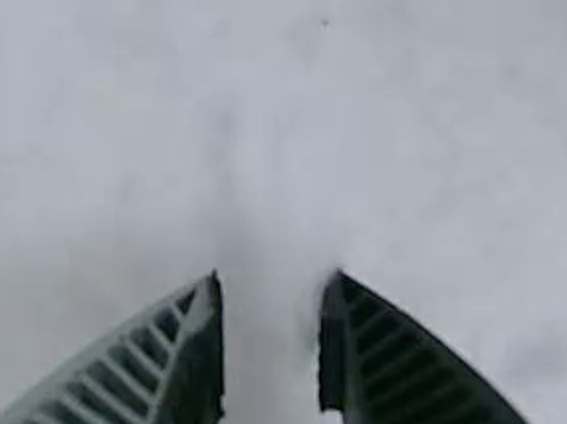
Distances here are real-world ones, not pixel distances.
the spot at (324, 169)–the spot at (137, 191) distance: 0.034 meters
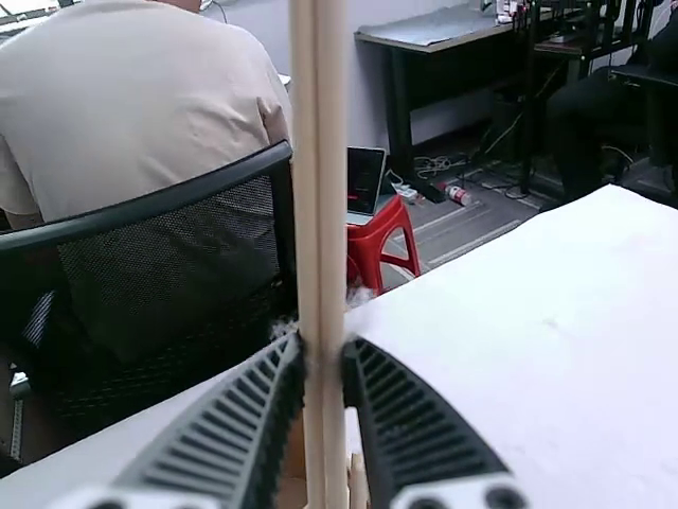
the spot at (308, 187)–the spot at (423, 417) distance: 0.057 meters
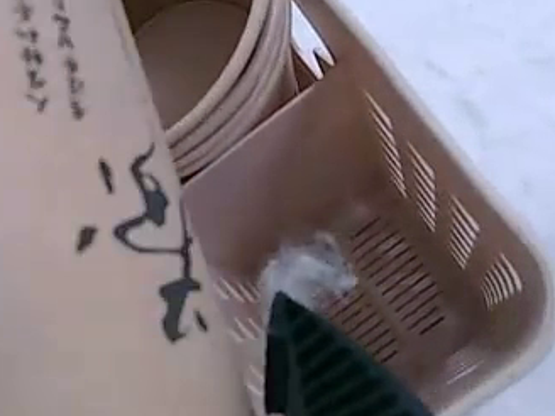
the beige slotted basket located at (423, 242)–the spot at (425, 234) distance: 0.005 meters
